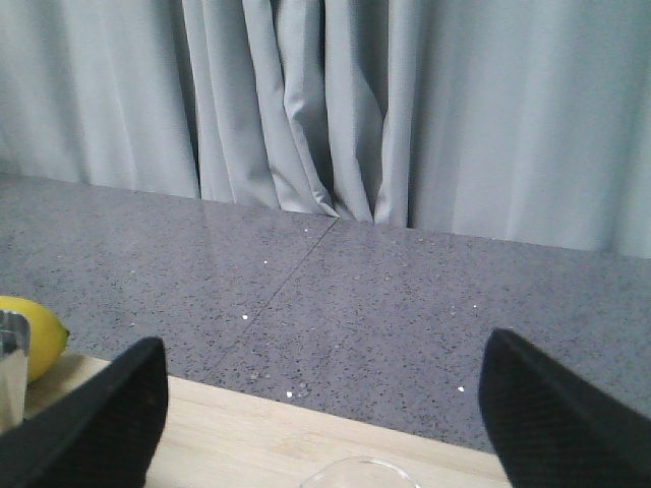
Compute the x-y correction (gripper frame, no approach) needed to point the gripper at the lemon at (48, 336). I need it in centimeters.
It's 17.7 centimeters left and 10.2 centimeters down.
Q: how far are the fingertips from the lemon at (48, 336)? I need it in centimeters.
27.2 centimeters, roughly.
